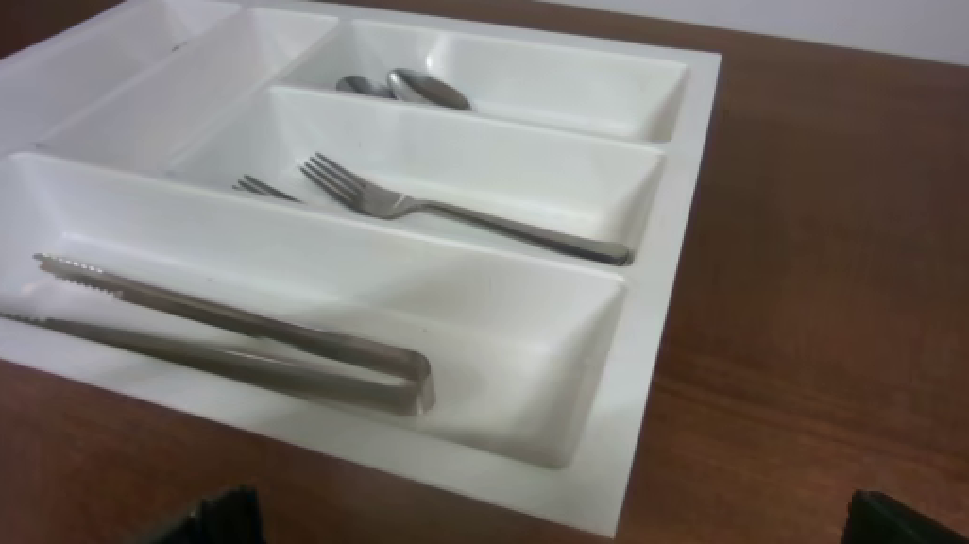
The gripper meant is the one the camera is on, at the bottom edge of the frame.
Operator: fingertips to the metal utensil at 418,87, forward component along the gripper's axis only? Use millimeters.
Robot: 360
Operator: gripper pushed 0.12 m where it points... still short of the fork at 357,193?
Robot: Yep
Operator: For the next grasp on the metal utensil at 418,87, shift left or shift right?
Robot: left
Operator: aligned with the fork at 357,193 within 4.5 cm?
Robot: Nope
